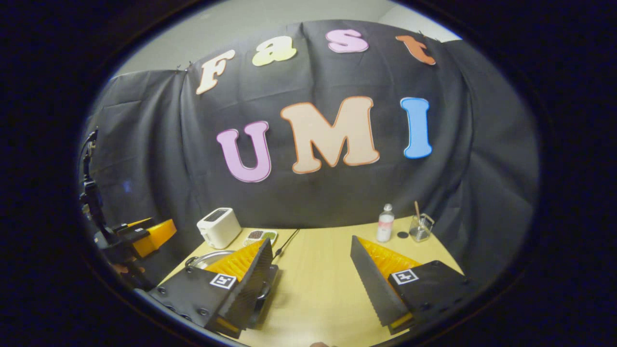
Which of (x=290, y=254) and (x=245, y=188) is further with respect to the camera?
(x=245, y=188)

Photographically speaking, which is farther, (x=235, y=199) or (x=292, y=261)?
(x=235, y=199)

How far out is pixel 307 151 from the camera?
61.8 centimetres

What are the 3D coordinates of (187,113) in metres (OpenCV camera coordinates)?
(-0.635, -0.376, 0.552)

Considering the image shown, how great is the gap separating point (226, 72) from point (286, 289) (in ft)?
3.606

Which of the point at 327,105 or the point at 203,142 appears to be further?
the point at 203,142

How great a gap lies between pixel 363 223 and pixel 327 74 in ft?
2.615

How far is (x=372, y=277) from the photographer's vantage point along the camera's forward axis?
0.079m

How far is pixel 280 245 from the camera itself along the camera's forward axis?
2.092 ft

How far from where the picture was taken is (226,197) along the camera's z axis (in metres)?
0.719

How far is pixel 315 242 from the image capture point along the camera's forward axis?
2.101 ft

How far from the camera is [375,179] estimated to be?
62.3 cm

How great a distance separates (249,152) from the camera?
649mm

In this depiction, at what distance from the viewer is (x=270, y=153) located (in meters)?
0.642

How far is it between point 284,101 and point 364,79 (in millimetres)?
354

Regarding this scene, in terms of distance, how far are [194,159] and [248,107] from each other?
1.367ft

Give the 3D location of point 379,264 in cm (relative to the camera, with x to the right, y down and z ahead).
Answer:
(5.4, 7.5, 9.2)

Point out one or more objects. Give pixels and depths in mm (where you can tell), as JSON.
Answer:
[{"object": "cooktop", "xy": [270, 282], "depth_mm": 370}, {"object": "stick", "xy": [417, 209]}, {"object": "small bottle", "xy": [385, 224], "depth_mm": 518}, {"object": "yellow table", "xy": [328, 260], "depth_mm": 512}]
